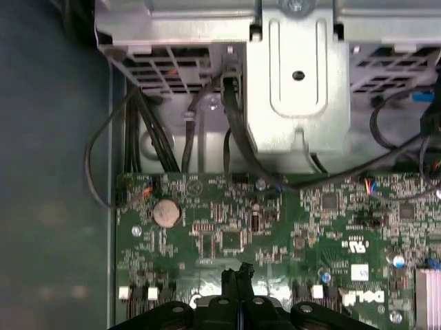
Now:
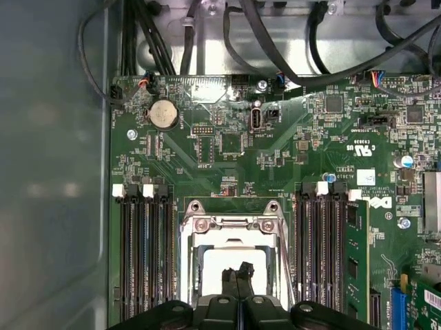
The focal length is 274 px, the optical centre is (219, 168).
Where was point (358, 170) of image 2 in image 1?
[352, 266]
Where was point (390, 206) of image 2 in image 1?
[382, 300]
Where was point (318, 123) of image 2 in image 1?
[314, 220]
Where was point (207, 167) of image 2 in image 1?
[208, 263]
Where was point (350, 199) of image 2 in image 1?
[344, 301]
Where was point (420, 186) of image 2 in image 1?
[411, 281]
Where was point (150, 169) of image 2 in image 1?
[154, 264]
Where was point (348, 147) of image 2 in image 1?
[343, 243]
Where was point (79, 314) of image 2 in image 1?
out of view
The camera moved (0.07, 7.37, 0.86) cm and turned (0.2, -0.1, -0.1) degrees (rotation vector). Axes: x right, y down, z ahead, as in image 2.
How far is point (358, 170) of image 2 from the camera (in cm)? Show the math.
Match in image 1: (352, 266)
Lens distortion: small
With the camera's turn undone = (352, 266) rotated by (-0.2, 0.1, 0.1) degrees = (353, 267)
Disparity in y = 267 - 170 = 97 px
Pixels from centre = 267 - 168 = 99 px
Depth = (focal length * move down - pixels from centre * move ahead) / disparity = (274 * 7.37 - 99 * 0.86) / 97 = (2019.38 - 85.14) / 97 = 1934.24 / 97 = 19.9 cm
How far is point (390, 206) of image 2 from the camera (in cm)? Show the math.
Match in image 1: (382, 300)
Lens distortion: small
With the camera's turn undone = (382, 300) rotated by (-0.2, 0.1, 0.1) degrees = (383, 302)
Disparity in y = 302 - 206 = 96 px
Pixels from centre = 302 - 168 = 134 px
Depth = (focal length * move down - pixels from centre * move ahead) / disparity = (274 * 7.37 - 134 * 0.86) / 96 = (2019.38 - 115.24) / 96 = 1904.14 / 96 = 19.8 cm
